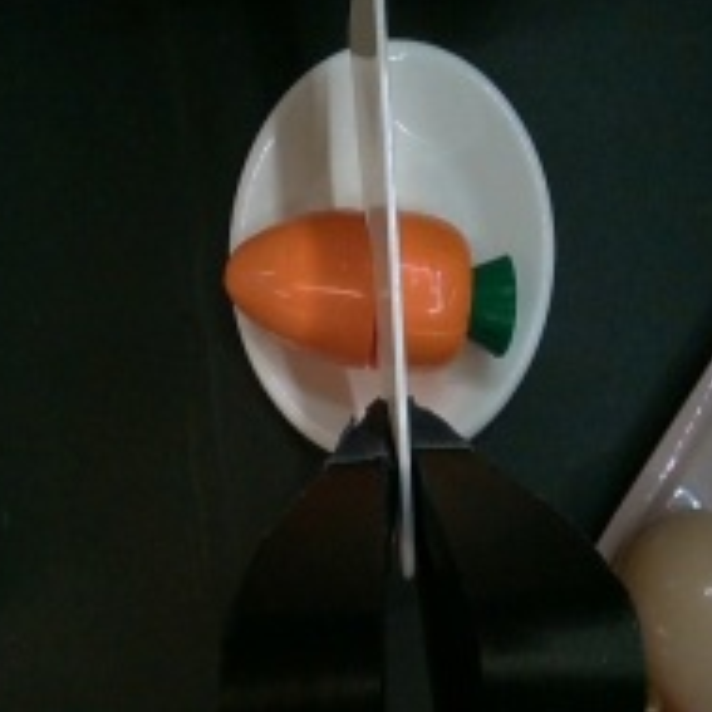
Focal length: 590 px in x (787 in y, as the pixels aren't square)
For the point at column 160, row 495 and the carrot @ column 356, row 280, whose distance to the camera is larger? point at column 160, row 495
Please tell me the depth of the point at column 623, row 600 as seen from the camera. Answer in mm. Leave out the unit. 72
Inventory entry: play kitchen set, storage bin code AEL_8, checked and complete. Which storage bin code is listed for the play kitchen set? The storage bin code listed is AEL_8.
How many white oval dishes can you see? One
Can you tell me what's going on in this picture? A dark gripper holds a thin, pale blade-like object over a toy carrot lying in a white oval dish on a dark surface, with a rounded beige object partly visible at the right edge.
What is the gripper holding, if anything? A thin, pale blade-like object
